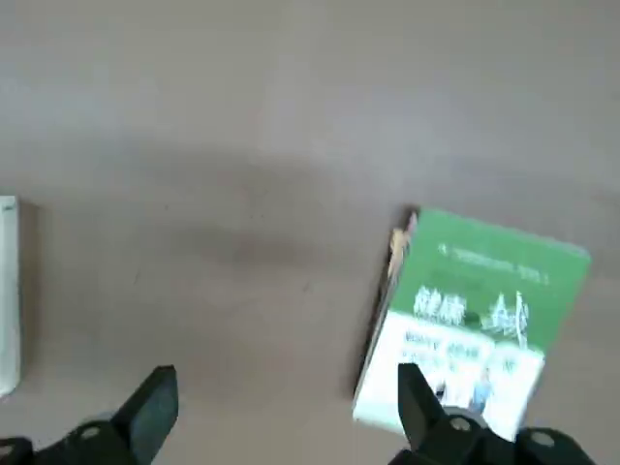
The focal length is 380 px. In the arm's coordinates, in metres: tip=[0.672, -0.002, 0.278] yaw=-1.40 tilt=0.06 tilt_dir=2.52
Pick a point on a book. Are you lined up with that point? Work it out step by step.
Book: at (479, 295)
Spot straight below the gripper: (315, 244)
Offset right in the picture ≈ 0.167 m
Offset up in the picture ≈ -0.045 m
Picture right, in the arm's axes = (cos(yaw), sin(yaw)) = (cos(-1.40), sin(-1.40)) = (0.170, -0.985)
Picture up, in the arm's axes = (-sin(yaw), cos(yaw)) = (0.985, 0.170)
Move = offset right × picture right + offset up × picture up = 0.167 × (0.170, -0.985) + (-0.045) × (0.985, 0.170) = (-0.016, -0.172) m
Target = tip + move = (0.672, -0.002) + (-0.016, -0.172) = (0.656, -0.174) m
Distance to move = √((-0.016)² + (-0.172)²) = 0.173 m
Lined up (within 0.02 m)? 0.173 ≥ 0.02, so no
